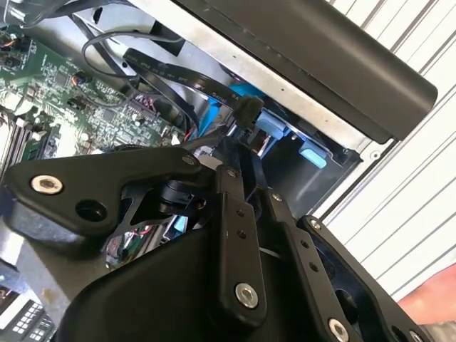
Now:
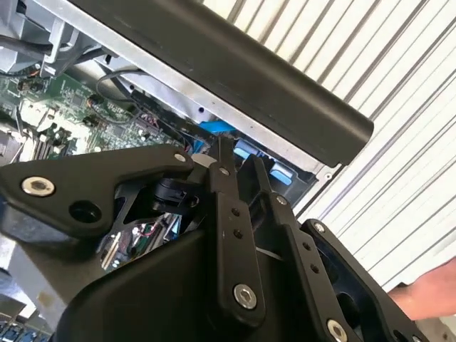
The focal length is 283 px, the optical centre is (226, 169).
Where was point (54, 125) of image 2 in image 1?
[34, 108]
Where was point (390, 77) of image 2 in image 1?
[418, 55]
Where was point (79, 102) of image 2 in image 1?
[63, 81]
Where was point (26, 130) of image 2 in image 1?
[1, 114]
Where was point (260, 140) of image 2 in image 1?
[292, 107]
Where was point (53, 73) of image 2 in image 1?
[22, 19]
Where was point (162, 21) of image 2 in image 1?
out of view
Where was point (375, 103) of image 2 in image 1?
hidden
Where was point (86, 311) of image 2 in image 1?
on the gripper
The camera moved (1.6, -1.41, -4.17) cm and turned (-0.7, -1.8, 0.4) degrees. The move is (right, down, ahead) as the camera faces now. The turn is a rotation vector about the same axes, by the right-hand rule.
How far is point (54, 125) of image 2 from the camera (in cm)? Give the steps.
In image 1: (34, 108)
Lens distortion: small
Without the rotation = (34, 108) rotated by (0.7, 1.8, -0.4) degrees = (46, 107)
Disparity in y = 107 - 125 = -18 px
Pixels from centre = 107 - 169 = -62 px
Depth = (focal length · move down - pixels from centre · move ahead) / disparity = (283 · (-1.41) - (-62) · (-4.17)) / (-18) = (-399.03 - 258.54) / (-18) = -657.57 / (-18) = 36.5 cm
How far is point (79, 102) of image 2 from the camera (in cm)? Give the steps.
In image 1: (63, 81)
Lens distortion: small
Without the rotation = (63, 81) rotated by (0.7, 1.8, -0.4) degrees = (73, 80)
Disparity in y = 80 - 102 = -22 px
Pixels from centre = 80 - 169 = -89 px
Depth = (focal length · move down - pixels from centre · move ahead) / disparity = (283 · (-1.41) - (-89) · (-4.17)) / (-22) = (-399.03 - 371.13) / (-22) = -770.16 / (-22) = 35.0 cm
